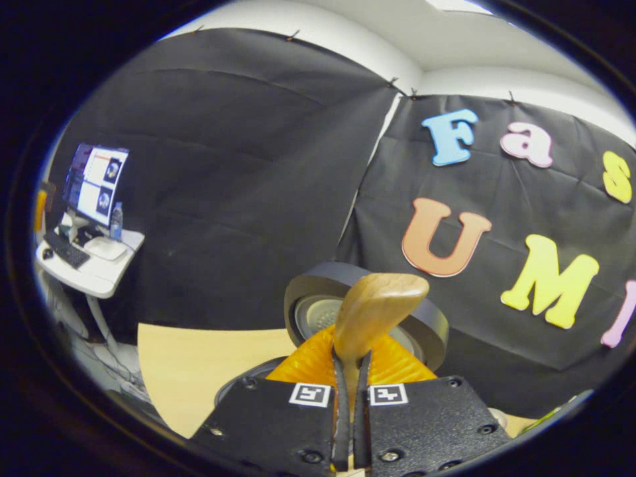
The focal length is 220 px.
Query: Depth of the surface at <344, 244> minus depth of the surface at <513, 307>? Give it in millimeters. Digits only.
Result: 557
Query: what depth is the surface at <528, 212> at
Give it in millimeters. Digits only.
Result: 469
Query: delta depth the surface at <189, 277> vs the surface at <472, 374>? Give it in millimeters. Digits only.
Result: 485
